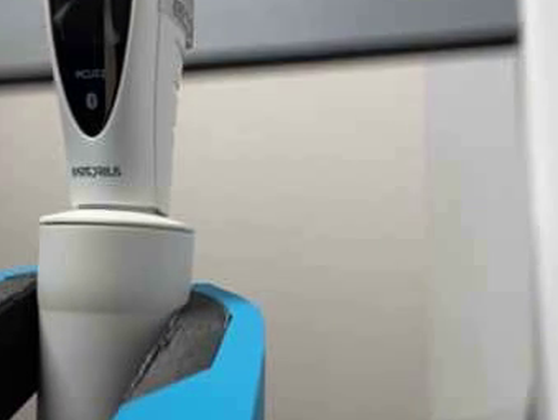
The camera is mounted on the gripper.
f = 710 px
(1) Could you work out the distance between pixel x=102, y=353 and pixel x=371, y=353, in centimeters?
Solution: 74.1 centimeters
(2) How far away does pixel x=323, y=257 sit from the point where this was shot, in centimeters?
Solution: 85.3 centimeters
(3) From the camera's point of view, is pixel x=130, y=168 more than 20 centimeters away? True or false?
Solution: false
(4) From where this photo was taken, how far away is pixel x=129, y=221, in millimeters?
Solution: 115 millimeters
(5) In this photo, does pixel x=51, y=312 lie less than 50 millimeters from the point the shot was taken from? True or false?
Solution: false
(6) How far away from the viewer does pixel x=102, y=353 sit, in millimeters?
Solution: 116 millimeters
